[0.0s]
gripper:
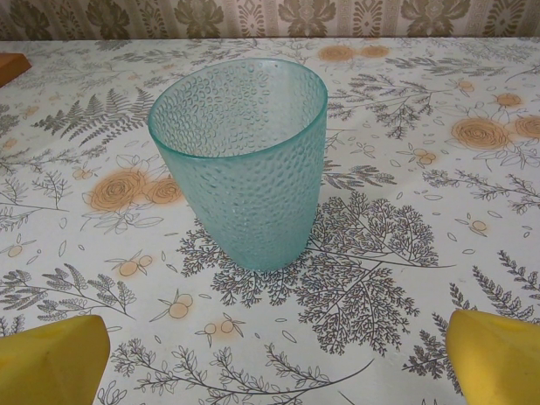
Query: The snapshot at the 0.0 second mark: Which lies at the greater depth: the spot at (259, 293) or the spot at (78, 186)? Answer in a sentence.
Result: Comparing the spot at (78, 186) and the spot at (259, 293), the more distant object is the spot at (78, 186).
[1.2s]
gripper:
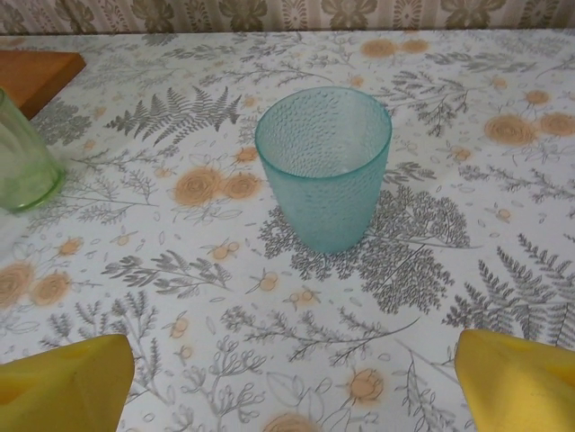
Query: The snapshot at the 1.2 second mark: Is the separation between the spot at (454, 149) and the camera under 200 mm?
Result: no
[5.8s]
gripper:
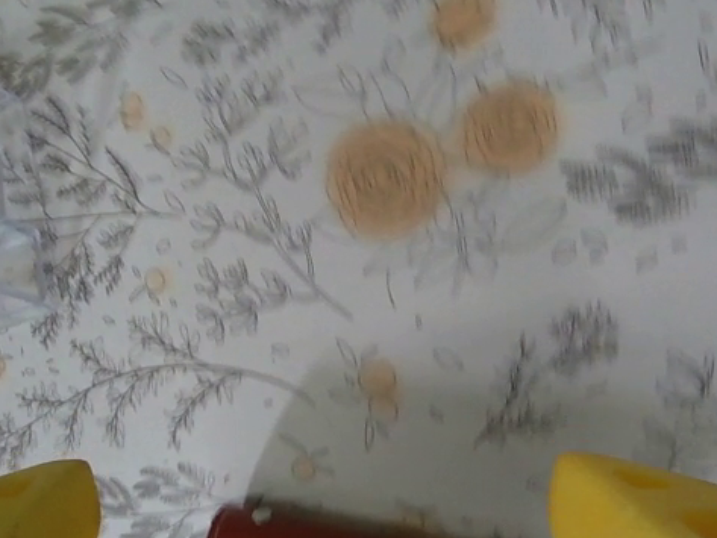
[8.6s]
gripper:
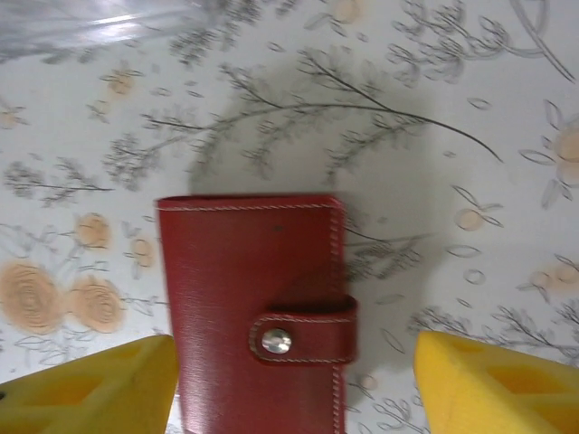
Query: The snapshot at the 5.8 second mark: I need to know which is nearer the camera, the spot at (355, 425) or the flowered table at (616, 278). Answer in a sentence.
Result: Looking at the spot at (355, 425) and the flowered table at (616, 278), the camera sits closer to the flowered table at (616, 278).
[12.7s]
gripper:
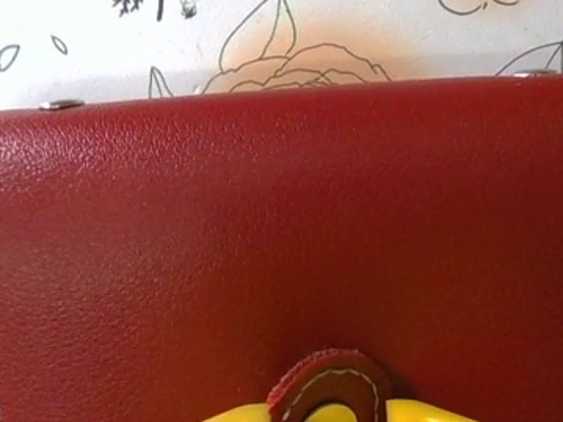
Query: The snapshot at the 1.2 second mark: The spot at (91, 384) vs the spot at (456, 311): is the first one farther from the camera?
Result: no
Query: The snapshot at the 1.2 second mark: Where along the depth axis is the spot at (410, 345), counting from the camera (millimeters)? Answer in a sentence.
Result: The range from the camera to the spot at (410, 345) is 217 mm.
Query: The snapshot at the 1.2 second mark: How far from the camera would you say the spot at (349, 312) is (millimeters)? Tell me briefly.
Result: The spot at (349, 312) sits 234 mm from the camera.
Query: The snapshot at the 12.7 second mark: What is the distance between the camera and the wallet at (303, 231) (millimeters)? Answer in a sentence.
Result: The camera sees the wallet at (303, 231) at a depth of 84 mm.
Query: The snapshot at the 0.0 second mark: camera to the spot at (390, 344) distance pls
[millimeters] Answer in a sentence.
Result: The estimated depth of the spot at (390, 344) from the camera is 165 mm.
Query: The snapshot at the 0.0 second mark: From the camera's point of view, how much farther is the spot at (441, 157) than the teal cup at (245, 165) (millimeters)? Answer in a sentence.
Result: The additional distance from the camera to the spot at (441, 157), beyond the teal cup at (245, 165), is 124 mm.
